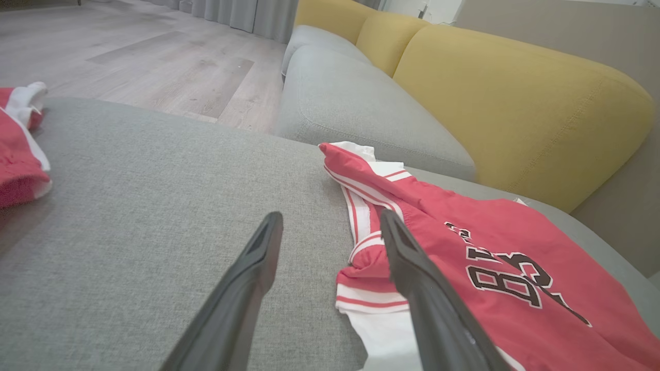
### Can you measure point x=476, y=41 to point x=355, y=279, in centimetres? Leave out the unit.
114.5

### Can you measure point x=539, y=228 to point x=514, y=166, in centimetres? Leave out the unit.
43.5

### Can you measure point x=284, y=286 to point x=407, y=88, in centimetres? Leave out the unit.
138.3

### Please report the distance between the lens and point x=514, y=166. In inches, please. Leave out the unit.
26.8

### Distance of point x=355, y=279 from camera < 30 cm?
Yep

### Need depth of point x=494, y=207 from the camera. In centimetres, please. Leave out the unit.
36.4

